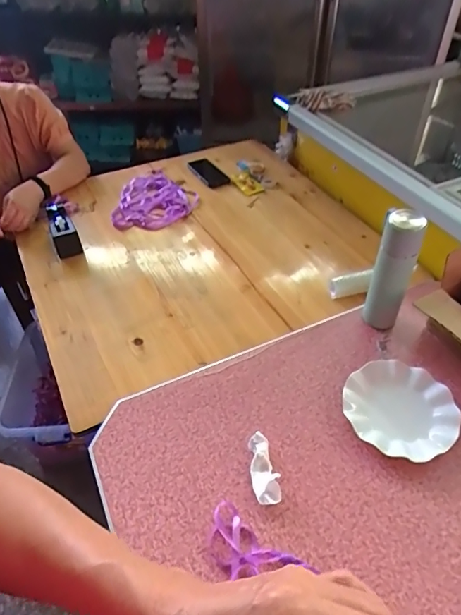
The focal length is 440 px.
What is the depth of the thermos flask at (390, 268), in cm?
81.5
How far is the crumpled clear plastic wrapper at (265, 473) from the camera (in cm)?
69.0
